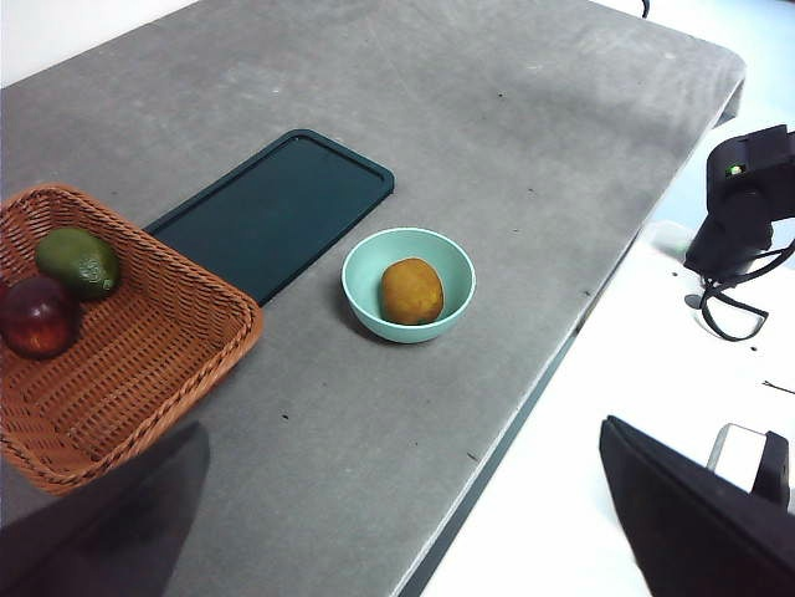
- I want to know how far the dark red fruit near <40, 314> is from the camera. Report lengths in inches.
- 17.8 in
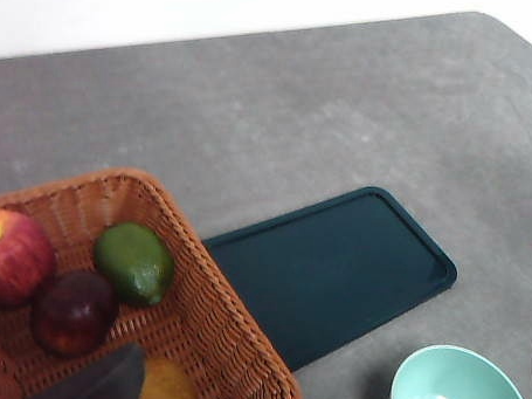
- I want to know how far the dark purple fruit near <74, 309> is from the camera. Report lengths in inches.
- 15.3 in
